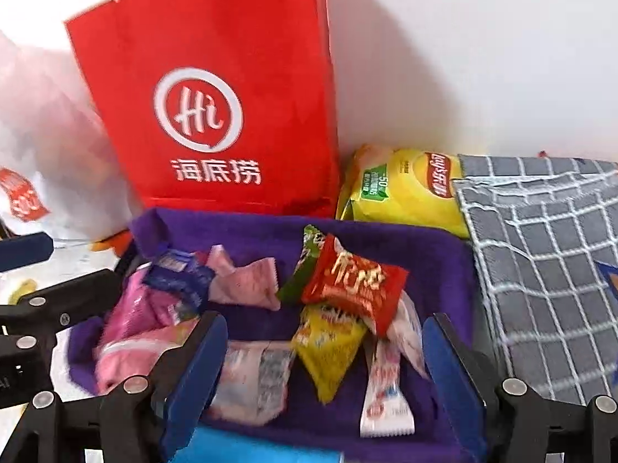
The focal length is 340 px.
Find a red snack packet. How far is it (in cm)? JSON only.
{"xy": [366, 288], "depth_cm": 24.7}
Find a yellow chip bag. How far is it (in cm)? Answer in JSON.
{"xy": [390, 185], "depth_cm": 34.7}
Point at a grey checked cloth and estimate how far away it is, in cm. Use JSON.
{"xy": [541, 218], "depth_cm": 31.0}
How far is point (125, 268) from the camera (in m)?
0.318
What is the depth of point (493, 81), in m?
0.324
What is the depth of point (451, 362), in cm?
8.6
